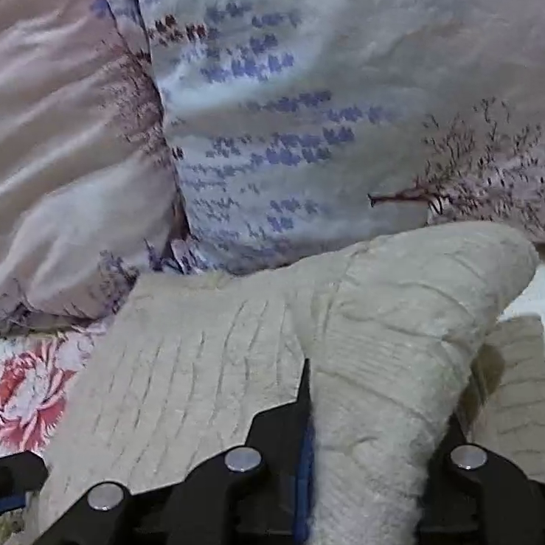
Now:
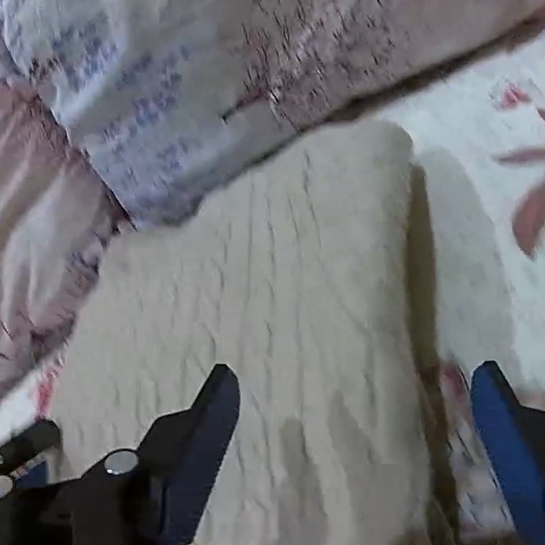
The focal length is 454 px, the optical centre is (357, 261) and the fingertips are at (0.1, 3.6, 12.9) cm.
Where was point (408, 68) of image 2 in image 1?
out of view
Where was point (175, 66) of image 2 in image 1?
[353, 121]
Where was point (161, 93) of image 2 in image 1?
[318, 140]
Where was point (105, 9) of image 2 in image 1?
[302, 11]
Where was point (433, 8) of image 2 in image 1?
out of view
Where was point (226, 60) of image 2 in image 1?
[415, 145]
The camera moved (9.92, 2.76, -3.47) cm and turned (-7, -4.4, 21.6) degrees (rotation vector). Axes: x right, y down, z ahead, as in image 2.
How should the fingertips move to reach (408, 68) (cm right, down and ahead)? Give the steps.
Match in image 1: out of view, so can't triangulate
Depth: about 26.5 cm
Right of the camera: about 3.3 cm
Down from the camera: about -12.1 cm
From the fingertips = (right, down, depth) - fingertips = (3.3, -12.1, 26.5) - (0.1, 3.6, 12.9) = (3.2, -15.7, 13.6) cm
Between the fingers? no
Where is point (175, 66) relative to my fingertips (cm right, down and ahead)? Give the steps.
Match in image 1: (353, 121)
Lens distortion: too large to triangulate
Depth: about 25.3 cm
Right of the camera: about -11.6 cm
Down from the camera: about -12.4 cm
From the fingertips = (right, down, depth) - fingertips = (-11.6, -12.4, 25.3) - (0.1, 3.6, 12.9) = (-11.7, -16.0, 12.4) cm
Between the fingers? no
